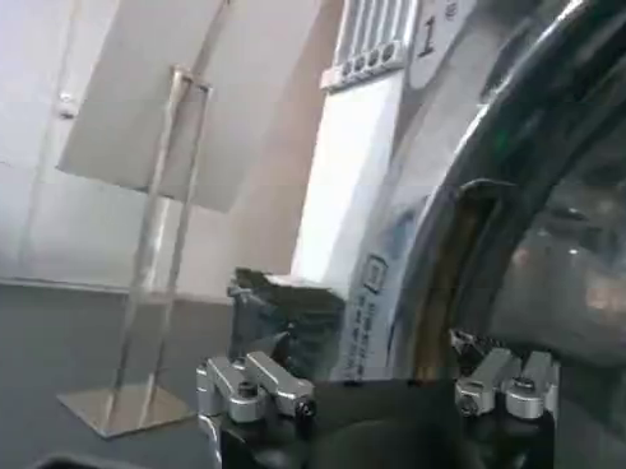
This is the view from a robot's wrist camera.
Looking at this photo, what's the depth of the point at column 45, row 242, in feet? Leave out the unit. 8.9
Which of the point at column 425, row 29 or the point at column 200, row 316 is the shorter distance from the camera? point at column 425, row 29
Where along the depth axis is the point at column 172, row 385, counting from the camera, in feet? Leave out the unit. 4.9
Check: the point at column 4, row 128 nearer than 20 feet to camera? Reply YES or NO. YES.
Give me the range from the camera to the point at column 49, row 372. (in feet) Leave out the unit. 4.8
